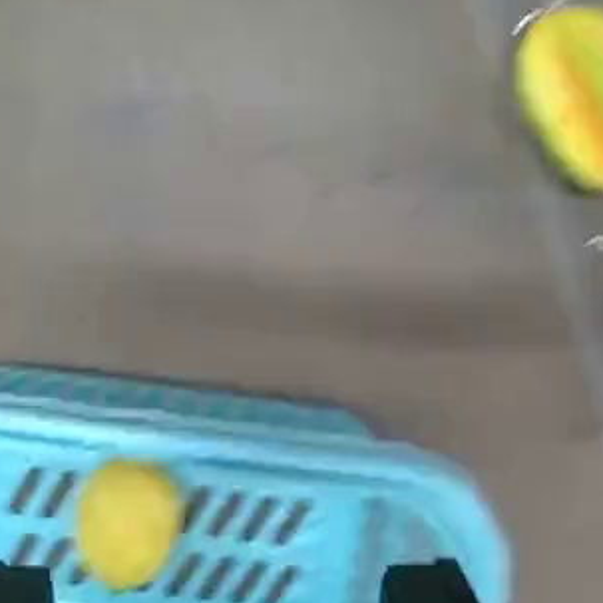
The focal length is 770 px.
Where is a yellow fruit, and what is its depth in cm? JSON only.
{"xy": [130, 504], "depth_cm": 45.0}
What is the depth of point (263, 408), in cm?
48.4
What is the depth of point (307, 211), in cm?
47.0
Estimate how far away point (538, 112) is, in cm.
41.6
